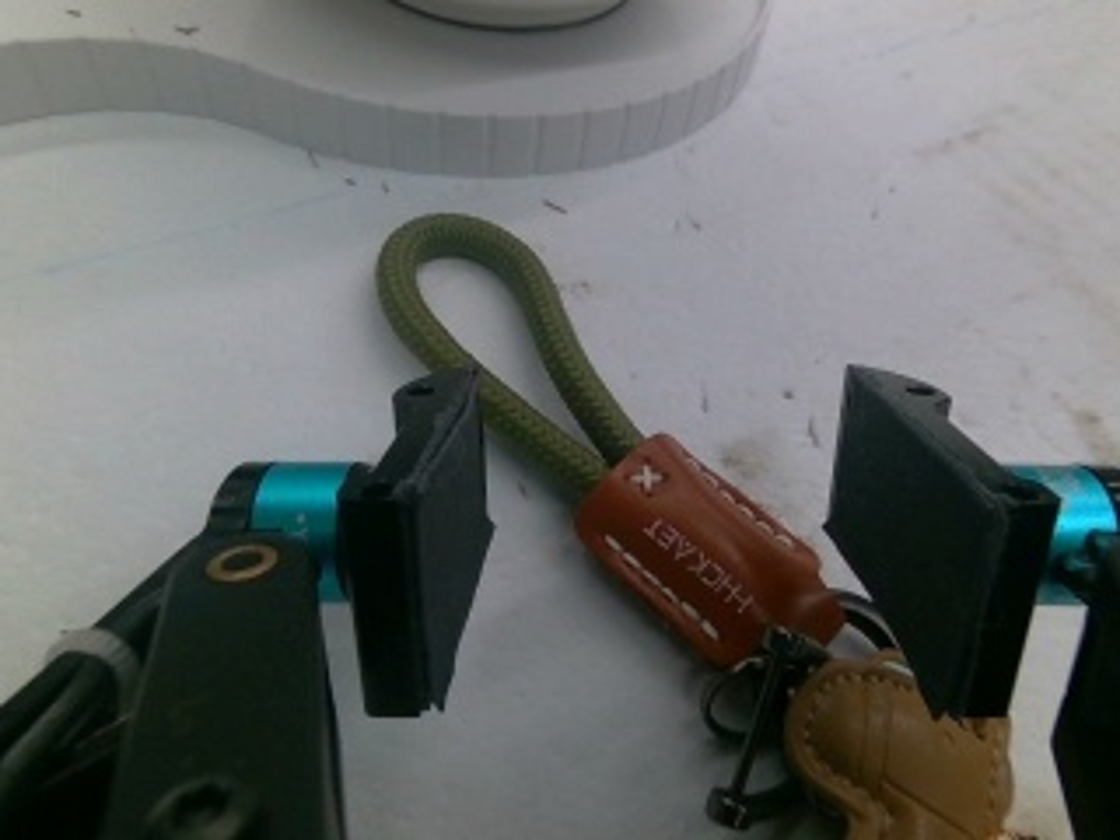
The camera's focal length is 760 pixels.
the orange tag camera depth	4 in
